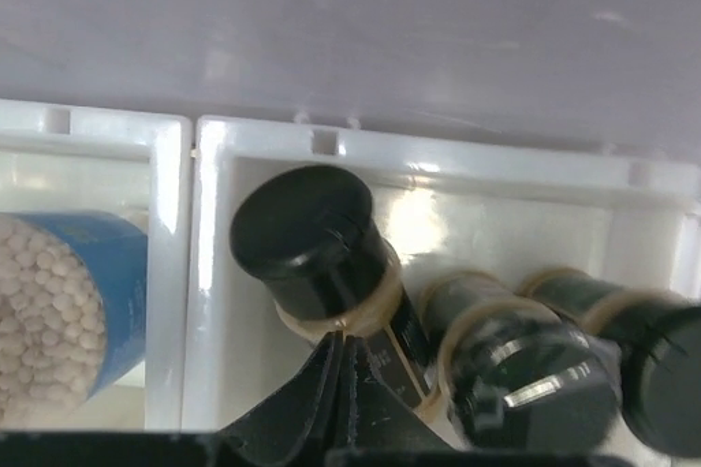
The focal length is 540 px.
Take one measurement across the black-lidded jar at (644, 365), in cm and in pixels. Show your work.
Real span ≈ 3.7 cm
Edges: (630, 426), (662, 291)
Apparent span = √((662 - 630)² + (426 - 291)²) = 139 px
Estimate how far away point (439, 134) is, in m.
0.164
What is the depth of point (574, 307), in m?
0.173
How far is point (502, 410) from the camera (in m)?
0.126
